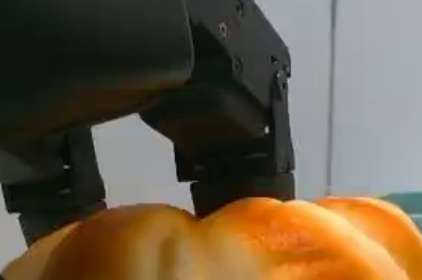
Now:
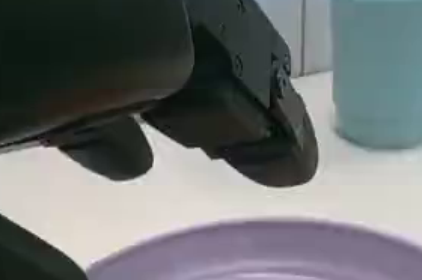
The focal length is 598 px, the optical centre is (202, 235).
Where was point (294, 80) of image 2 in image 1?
out of view
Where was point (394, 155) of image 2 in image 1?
out of view
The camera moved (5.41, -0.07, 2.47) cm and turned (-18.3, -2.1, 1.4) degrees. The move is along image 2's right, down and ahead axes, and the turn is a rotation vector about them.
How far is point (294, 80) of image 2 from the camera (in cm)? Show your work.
Same point in image 1: out of view, so can't triangulate
Estimated depth ≈ 54.1 cm
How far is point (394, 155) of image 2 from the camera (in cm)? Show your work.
Same point in image 1: out of view, so can't triangulate
Estimated depth ≈ 40.8 cm
